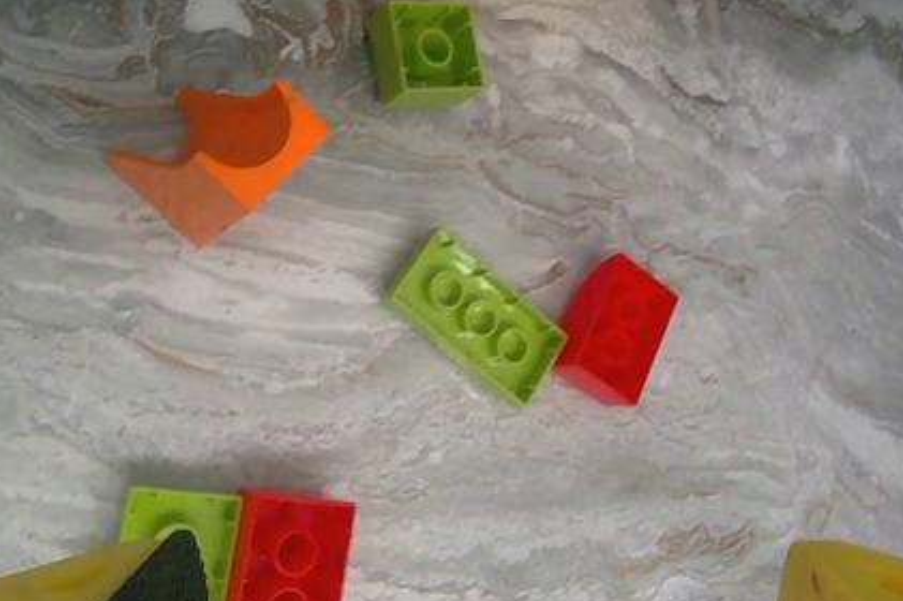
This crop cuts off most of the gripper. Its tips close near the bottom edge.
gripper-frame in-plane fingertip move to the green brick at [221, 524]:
Left 7.6 cm, down 9.9 cm.
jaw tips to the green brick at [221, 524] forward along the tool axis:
11.8 cm.
